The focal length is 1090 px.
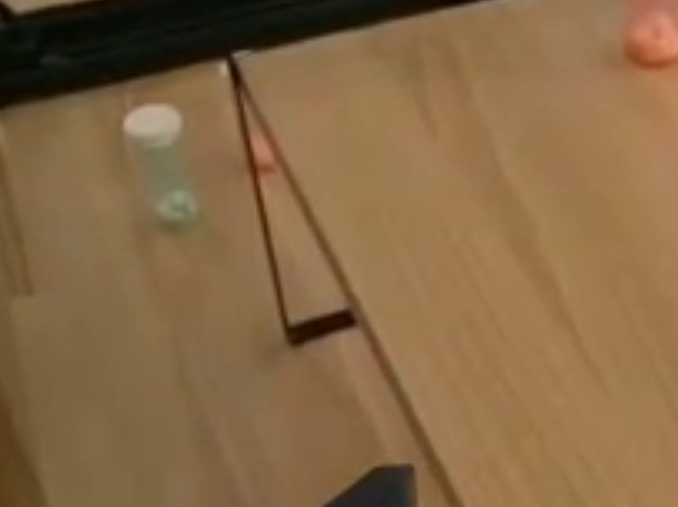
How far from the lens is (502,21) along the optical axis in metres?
0.42

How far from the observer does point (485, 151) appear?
360 mm

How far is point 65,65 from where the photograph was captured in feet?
2.25

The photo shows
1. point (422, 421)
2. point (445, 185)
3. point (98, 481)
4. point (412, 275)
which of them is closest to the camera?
point (422, 421)

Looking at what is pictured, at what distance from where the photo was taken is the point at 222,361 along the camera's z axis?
0.51 m

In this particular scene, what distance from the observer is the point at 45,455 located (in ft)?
1.56

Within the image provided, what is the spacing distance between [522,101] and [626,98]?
0.04 metres

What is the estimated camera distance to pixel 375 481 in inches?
3.96

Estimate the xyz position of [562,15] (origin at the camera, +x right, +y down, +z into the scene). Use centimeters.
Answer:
(8.9, -9.3, 42.3)

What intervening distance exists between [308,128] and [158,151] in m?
0.19

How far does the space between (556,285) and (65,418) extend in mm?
263

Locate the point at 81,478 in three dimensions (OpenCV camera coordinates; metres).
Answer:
(-0.103, 0.093, 0.463)

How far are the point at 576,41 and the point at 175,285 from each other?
23.8 cm

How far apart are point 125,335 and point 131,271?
0.04 meters

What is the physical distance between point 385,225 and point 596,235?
0.212 feet

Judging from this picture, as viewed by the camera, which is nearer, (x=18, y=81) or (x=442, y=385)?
(x=442, y=385)

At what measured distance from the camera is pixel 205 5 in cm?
72.3

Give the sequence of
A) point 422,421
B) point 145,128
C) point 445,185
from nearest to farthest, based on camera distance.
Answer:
1. point 422,421
2. point 445,185
3. point 145,128

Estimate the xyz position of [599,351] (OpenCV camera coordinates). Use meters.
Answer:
(0.071, 0.027, 0.288)

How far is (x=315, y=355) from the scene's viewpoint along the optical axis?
501mm

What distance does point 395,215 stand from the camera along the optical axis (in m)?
0.34

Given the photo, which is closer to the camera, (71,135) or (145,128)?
(145,128)

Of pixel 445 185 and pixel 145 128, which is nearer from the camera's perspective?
pixel 445 185
